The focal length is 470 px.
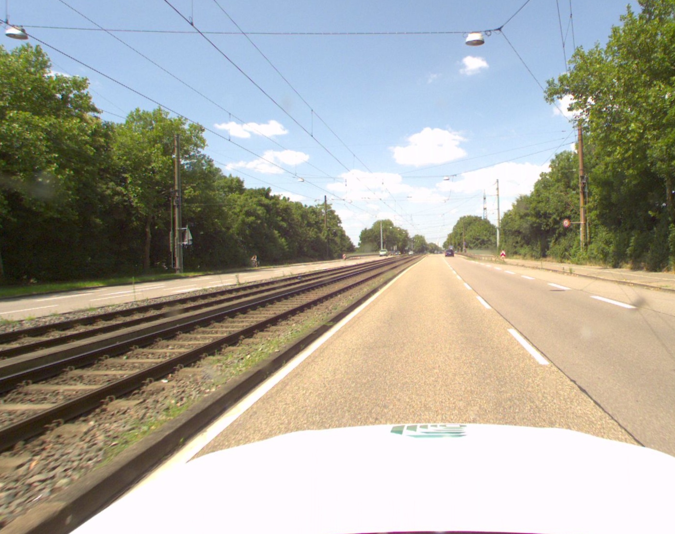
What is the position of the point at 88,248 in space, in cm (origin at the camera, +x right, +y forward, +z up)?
(-1867, 4059, 152)

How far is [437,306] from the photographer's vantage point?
40.5 feet

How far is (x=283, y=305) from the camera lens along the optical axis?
14.5 metres

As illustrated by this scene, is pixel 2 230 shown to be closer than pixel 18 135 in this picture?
No

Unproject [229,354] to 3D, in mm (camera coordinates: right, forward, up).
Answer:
(-1507, 7433, -1262)

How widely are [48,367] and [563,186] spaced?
133ft

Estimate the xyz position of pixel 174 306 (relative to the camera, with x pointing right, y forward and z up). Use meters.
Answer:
(-4.70, 15.40, -1.16)

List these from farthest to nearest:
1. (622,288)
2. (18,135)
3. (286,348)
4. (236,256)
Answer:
1. (236,256)
2. (18,135)
3. (622,288)
4. (286,348)

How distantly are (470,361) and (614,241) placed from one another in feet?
91.2

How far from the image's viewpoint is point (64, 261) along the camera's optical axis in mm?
38034

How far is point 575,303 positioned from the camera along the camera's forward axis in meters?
12.0

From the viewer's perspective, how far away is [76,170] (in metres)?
33.9

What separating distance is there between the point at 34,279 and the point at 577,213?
4046 cm

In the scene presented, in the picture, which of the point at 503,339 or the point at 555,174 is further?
the point at 555,174

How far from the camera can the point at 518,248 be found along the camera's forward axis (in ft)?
186

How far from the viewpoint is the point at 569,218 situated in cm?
4225

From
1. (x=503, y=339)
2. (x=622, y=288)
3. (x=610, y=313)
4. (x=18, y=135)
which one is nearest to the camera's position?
(x=503, y=339)

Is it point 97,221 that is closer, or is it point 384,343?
point 384,343

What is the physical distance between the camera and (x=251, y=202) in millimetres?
64225

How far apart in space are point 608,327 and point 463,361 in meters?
4.03

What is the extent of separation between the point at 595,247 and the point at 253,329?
30760 mm

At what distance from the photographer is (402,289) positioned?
1808 centimetres

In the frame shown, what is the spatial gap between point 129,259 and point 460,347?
43.0 meters
